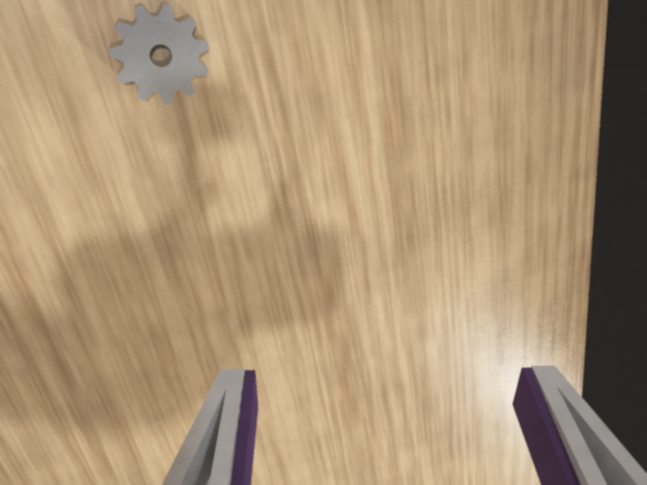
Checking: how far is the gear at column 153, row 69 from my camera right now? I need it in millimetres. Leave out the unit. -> 326
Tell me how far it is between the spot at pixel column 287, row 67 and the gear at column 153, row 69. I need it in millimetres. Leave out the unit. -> 83
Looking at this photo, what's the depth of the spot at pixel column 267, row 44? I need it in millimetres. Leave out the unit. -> 359
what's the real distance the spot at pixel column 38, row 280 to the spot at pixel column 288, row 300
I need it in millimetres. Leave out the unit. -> 167
